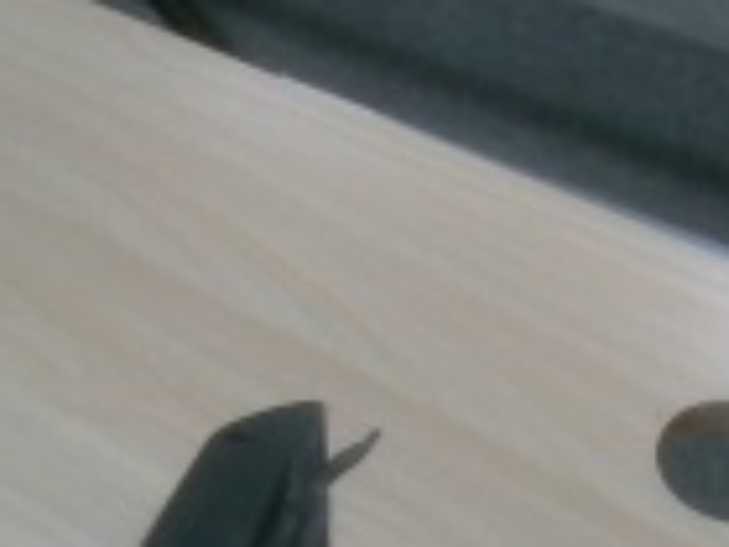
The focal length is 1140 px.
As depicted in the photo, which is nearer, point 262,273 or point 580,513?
point 580,513

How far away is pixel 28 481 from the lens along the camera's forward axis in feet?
1.23

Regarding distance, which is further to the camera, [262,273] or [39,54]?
[39,54]

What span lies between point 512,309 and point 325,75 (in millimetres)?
1293

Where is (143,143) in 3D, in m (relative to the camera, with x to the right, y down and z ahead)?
(-0.092, -0.053, 0.499)

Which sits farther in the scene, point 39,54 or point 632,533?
point 39,54

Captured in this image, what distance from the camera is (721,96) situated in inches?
61.48

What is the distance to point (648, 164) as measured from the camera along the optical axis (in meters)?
1.48

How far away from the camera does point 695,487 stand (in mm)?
353

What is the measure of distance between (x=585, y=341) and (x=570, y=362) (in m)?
0.01

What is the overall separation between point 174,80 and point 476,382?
0.734ft

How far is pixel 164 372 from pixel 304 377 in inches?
1.96

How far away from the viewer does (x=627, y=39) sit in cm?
166.2

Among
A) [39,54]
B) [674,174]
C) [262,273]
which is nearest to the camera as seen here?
[262,273]

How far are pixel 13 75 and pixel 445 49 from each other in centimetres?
120.0

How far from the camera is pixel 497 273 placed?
428 mm

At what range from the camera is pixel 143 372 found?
0.41 meters

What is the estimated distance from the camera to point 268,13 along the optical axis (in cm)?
179.0

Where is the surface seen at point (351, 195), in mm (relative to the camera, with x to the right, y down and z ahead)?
(-4, -30, 467)

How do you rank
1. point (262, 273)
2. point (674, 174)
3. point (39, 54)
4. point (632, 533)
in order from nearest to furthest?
point (632, 533)
point (262, 273)
point (39, 54)
point (674, 174)

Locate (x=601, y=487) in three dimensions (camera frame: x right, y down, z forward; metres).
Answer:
(0.076, 0.068, 0.354)

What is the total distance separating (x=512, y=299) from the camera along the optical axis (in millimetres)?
417

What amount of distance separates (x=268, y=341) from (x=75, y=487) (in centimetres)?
8.4
